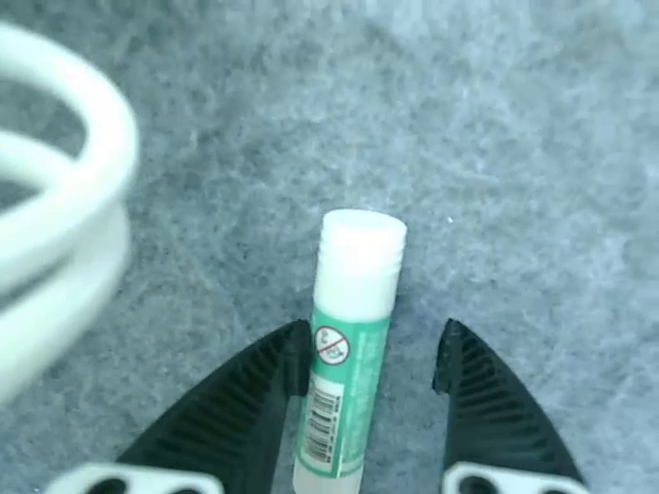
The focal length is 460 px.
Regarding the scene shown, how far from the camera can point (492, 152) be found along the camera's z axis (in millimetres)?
111

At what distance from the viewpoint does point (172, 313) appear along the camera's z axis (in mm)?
132

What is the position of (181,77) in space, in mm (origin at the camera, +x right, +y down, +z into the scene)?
(-38, -40, 110)

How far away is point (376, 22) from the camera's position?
0.10 meters

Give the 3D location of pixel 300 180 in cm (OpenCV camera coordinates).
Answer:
(-1.0, -1.7, 11.6)

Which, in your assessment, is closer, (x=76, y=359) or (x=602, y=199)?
(x=602, y=199)

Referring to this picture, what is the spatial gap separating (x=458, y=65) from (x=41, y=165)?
106mm

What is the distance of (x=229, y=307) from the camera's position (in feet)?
0.43

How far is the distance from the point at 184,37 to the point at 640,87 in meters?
0.10

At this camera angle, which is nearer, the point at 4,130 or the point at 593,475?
the point at 4,130

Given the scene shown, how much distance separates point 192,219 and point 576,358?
11.0cm

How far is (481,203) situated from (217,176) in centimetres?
6.6

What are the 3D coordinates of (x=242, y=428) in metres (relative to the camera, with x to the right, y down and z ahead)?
(-0.019, 0.035, 0.089)

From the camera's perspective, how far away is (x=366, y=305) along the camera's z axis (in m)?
0.11

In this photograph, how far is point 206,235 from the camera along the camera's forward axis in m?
0.12

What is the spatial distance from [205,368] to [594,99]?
0.12m

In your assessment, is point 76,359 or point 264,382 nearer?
point 264,382

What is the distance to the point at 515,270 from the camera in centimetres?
12.0

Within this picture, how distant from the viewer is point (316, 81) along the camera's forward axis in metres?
0.11

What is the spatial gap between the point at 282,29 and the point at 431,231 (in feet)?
0.20

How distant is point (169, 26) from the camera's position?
4.19 inches
